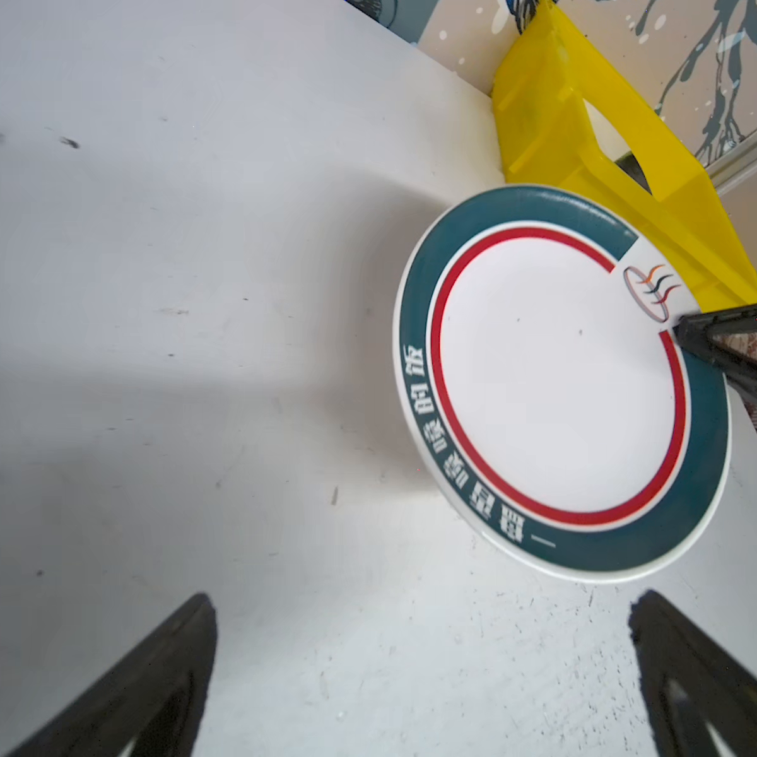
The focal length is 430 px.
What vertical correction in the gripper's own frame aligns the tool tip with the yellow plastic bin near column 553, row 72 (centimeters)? 14.1 up
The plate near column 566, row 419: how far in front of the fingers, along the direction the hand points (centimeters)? 11.0
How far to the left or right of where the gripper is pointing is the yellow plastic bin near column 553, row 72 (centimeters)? 12.6 right
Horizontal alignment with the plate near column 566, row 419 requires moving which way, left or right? right
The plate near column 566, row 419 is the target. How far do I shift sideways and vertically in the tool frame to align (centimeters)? 7.1 right; 2.4 down
